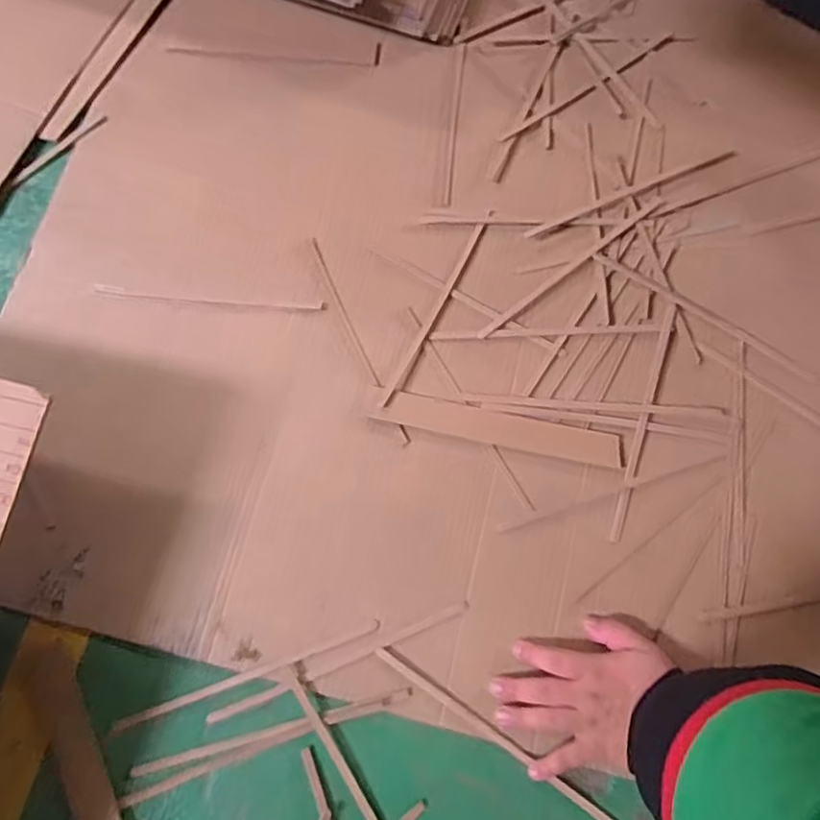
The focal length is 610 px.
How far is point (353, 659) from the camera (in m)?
0.52
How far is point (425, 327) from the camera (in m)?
0.61
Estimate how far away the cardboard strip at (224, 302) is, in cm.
61.5
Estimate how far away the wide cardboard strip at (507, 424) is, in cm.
57.3
